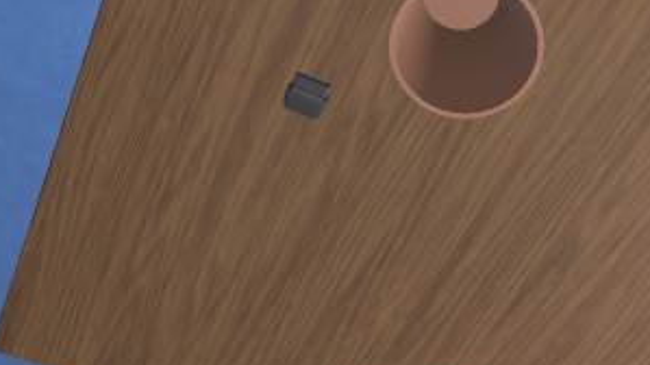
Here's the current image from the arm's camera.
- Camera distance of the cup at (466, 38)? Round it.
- approx. 43 centimetres
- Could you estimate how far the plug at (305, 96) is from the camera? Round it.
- approx. 48 centimetres
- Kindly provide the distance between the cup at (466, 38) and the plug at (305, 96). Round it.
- approx. 12 centimetres
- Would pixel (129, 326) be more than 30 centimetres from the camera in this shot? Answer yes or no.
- yes
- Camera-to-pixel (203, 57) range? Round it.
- approx. 48 centimetres
